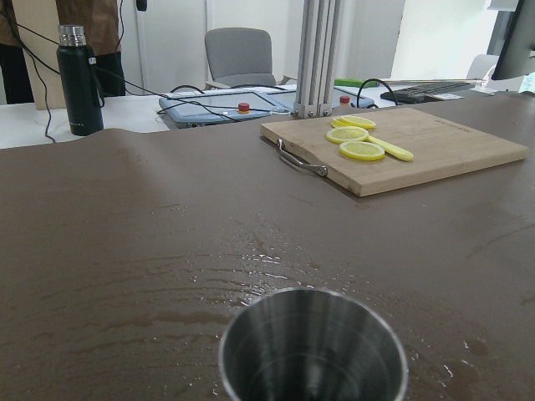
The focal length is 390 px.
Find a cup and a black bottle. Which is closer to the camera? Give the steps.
Cup: pixel (303, 344), depth ≈ 20.0 cm
Black bottle: pixel (77, 62), depth ≈ 80.3 cm
Depths: 20.0 < 80.3
Closer: cup
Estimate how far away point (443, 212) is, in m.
0.416
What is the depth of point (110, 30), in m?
1.375
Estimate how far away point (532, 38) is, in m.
1.067
